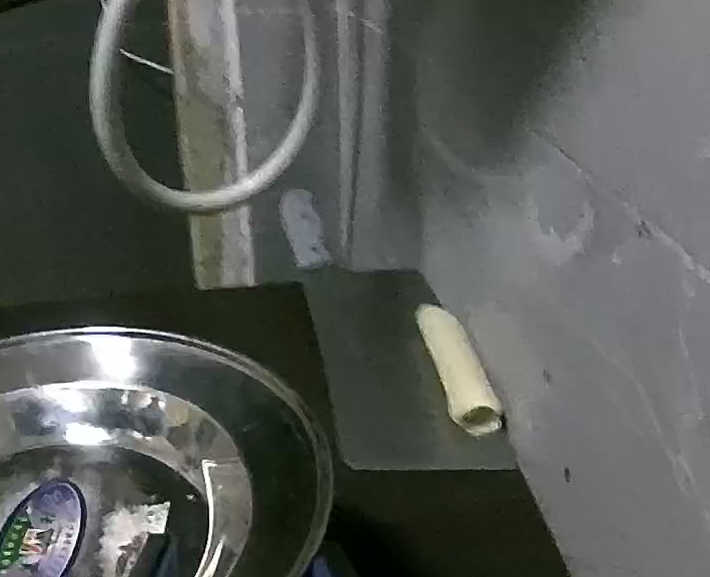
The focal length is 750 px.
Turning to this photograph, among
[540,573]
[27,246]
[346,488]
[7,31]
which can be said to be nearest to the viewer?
[540,573]

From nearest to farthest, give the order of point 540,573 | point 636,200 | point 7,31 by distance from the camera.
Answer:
point 636,200 → point 540,573 → point 7,31

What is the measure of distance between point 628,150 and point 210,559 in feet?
0.588

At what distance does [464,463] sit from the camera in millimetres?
332

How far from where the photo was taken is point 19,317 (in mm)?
432

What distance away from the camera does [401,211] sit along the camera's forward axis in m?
0.521

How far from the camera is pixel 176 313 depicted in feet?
1.443

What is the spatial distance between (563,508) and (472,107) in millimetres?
197

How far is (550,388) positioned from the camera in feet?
0.999

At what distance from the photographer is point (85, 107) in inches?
39.18

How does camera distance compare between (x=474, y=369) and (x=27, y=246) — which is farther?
(x=27, y=246)

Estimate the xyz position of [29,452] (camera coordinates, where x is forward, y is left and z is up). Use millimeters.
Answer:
(190, 91, -45)

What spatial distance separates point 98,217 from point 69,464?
0.959 m

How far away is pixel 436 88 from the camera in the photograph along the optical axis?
415 millimetres

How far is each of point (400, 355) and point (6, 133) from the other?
830 mm

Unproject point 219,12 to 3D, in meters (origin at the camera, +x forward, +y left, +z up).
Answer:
(0.627, 0.113, 0.249)

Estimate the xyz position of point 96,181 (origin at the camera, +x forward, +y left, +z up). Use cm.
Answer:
(105.3, 37.9, 16.5)

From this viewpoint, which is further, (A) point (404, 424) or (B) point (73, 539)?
(A) point (404, 424)

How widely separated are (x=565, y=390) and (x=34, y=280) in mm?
1016

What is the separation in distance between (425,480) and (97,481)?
17.5cm

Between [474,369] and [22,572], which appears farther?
[474,369]

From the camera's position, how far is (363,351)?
15.76 inches

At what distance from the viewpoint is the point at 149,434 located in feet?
0.637
